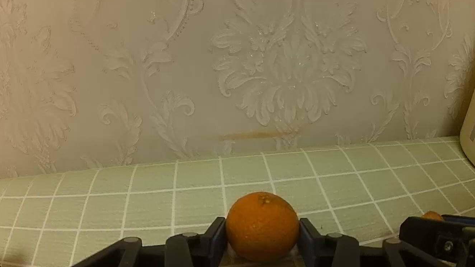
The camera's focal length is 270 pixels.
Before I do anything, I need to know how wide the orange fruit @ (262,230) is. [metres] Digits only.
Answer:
0.04
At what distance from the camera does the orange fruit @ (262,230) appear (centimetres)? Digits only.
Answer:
12
